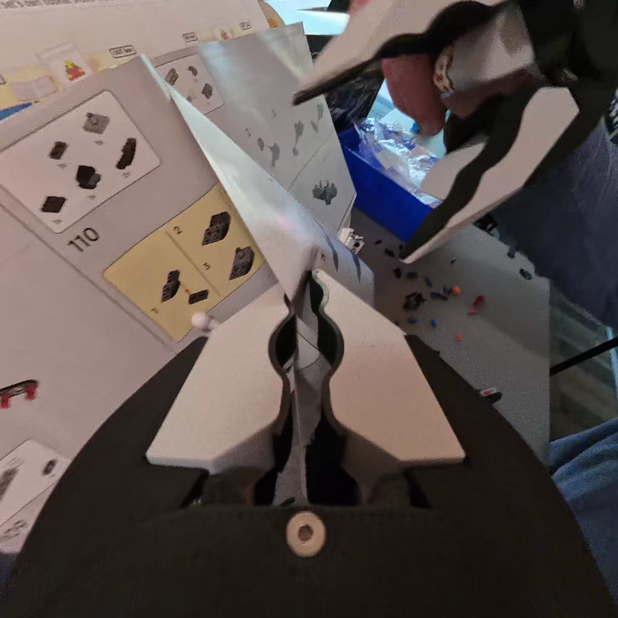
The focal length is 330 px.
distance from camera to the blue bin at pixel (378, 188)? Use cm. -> Maybe 65.9 centimetres.
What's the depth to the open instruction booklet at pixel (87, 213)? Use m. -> Approximately 0.142 metres.
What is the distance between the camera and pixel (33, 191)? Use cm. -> Pixel (33, 191) sits about 12.9 centimetres away.
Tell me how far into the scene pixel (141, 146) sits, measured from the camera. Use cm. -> Somewhere near 15.2 centimetres.
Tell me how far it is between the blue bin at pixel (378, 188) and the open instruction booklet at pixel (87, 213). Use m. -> I get 0.604 metres.
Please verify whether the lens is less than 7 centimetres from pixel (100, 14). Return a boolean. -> false
